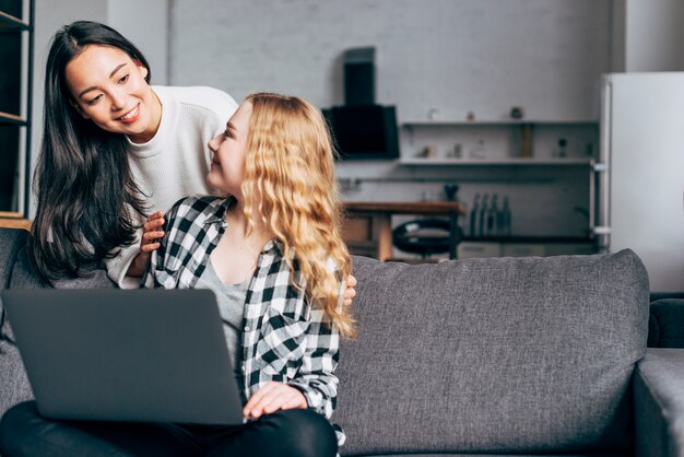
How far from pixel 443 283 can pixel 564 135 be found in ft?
20.5

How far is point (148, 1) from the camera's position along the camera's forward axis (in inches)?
299

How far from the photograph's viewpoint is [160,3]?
804cm

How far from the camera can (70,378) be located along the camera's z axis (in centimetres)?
127

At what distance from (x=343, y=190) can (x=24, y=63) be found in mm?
3432

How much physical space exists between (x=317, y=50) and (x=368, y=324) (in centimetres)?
676

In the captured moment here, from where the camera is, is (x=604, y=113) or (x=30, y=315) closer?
(x=30, y=315)

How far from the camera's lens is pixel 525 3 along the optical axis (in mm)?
7797

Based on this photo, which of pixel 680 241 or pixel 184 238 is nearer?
pixel 184 238

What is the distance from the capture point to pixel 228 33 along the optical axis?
8.42m

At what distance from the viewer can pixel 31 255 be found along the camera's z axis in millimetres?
1959

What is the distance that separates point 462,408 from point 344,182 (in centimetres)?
663

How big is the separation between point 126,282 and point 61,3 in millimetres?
5149

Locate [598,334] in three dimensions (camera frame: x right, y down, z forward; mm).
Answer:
(522, 215, 1654)

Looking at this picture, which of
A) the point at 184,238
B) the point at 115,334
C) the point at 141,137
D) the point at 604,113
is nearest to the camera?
the point at 115,334

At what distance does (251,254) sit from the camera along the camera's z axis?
1599mm

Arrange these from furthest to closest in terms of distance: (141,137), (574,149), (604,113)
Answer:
(574,149), (604,113), (141,137)

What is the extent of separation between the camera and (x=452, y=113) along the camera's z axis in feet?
26.0

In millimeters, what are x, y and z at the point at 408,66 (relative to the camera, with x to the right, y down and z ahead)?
(652, -1600, 8008)

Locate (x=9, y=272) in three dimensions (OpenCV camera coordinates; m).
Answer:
(-0.80, 0.11, 1.96)

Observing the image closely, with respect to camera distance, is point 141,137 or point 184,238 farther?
point 141,137

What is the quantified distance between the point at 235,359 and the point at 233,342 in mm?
31

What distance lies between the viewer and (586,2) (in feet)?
25.1
